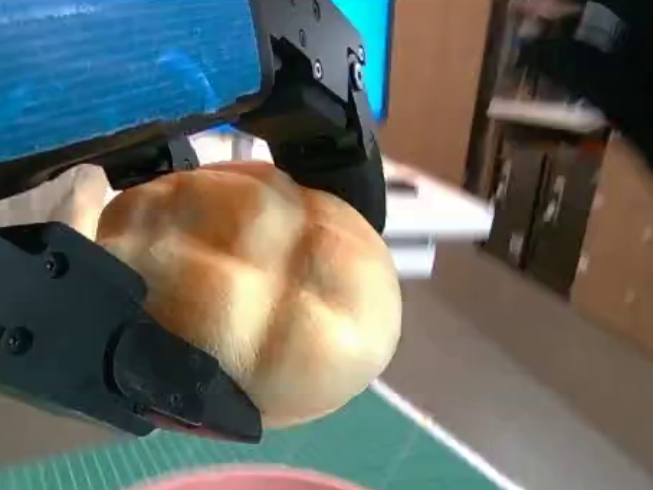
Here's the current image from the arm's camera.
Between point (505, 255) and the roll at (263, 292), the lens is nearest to the roll at (263, 292).
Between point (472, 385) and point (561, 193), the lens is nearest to point (472, 385).
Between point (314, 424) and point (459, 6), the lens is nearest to point (314, 424).
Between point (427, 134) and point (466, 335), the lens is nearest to point (466, 335).
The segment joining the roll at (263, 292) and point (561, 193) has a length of 9.9 feet.
